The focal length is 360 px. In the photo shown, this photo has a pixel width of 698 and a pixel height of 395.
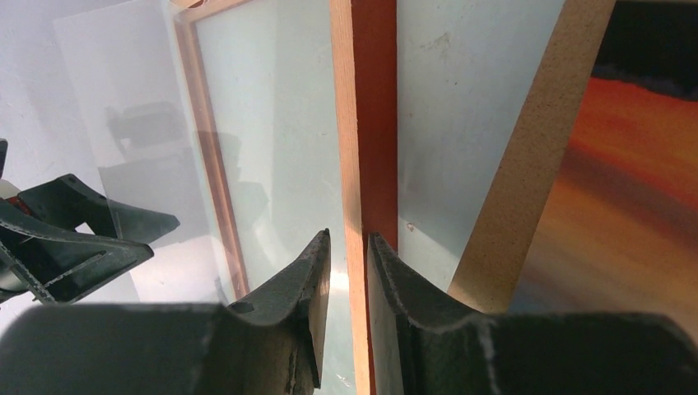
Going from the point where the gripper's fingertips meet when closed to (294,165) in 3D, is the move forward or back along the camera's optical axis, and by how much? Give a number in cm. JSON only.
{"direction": "forward", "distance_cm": 8.3}

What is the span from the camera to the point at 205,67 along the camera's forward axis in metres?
0.366

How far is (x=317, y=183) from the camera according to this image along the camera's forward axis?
8.28 inches

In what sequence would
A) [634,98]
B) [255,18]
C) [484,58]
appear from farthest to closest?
[255,18], [484,58], [634,98]

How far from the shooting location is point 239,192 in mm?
385

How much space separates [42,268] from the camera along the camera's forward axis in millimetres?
286

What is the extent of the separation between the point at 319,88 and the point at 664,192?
0.144m

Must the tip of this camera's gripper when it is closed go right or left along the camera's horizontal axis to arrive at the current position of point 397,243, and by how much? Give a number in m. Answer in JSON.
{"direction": "right", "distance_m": 0.022}

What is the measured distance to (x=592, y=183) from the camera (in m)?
0.080

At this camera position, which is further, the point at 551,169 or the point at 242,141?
the point at 242,141

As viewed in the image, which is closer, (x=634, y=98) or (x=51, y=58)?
(x=634, y=98)

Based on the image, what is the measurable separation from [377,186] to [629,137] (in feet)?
0.278

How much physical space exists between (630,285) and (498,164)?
0.140ft

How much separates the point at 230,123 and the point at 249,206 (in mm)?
83

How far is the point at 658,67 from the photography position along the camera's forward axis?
65 millimetres

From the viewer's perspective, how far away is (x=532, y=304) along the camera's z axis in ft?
0.337

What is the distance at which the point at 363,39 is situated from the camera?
0.119 metres

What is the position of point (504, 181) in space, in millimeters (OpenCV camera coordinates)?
(42, -4, 98)

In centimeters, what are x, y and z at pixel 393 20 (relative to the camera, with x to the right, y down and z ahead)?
(1.5, -6.1, 12.3)

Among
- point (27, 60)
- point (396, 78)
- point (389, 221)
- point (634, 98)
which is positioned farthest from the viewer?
point (27, 60)

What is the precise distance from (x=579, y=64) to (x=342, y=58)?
0.074 m

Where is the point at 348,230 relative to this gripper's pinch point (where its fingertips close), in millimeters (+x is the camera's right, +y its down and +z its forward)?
(0, -3, 2)

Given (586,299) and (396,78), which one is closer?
(586,299)

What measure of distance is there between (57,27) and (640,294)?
695 millimetres

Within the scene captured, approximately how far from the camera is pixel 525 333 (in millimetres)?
32

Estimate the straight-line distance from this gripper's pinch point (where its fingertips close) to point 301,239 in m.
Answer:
0.114

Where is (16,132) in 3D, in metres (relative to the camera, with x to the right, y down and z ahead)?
(-0.500, -0.097, 0.524)
